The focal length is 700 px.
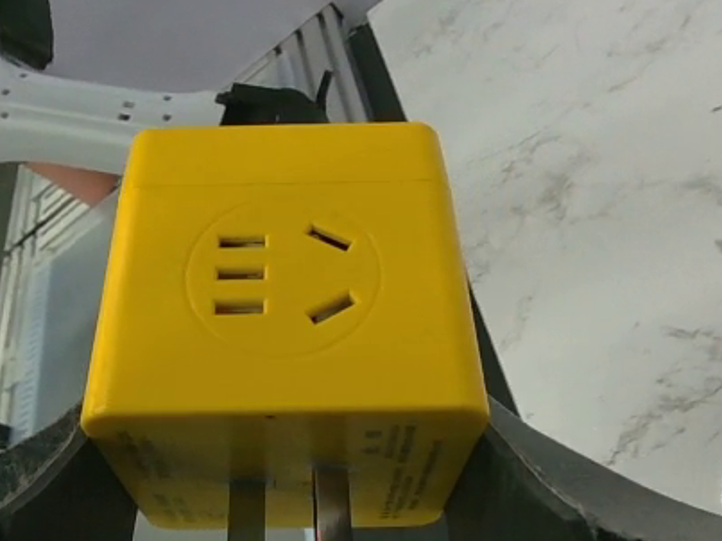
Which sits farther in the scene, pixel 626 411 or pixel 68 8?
pixel 68 8

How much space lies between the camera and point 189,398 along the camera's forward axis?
0.316 ft

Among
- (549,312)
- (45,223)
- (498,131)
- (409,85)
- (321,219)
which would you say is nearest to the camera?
(321,219)

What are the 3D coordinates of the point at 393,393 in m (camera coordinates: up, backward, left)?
(-0.017, -0.099, -0.004)

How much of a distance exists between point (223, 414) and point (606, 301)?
361 millimetres

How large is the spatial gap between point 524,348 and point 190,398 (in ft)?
1.19

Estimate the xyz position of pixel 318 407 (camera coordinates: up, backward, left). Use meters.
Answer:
(-0.019, -0.097, 0.006)

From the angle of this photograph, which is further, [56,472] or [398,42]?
[398,42]

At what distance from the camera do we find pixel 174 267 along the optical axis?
0.11m

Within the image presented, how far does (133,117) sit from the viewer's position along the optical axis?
46.4 centimetres

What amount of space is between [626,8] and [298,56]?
34.6cm

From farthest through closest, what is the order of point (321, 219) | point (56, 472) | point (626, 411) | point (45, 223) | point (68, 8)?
point (45, 223) > point (68, 8) > point (626, 411) > point (321, 219) > point (56, 472)

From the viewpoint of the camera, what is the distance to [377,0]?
76.3 centimetres

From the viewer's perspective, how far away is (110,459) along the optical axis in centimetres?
10.8

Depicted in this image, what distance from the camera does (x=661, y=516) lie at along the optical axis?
0.07 m

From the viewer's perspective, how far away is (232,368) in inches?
3.91

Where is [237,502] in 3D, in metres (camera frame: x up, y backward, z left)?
(-0.039, -0.115, 0.021)

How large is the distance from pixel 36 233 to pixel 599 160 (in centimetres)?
76.5

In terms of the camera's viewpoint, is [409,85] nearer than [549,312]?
No

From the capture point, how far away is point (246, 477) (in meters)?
0.11

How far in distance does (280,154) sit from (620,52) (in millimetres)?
440

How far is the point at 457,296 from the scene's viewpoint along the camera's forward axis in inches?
4.31

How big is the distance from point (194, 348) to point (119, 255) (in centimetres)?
2.2
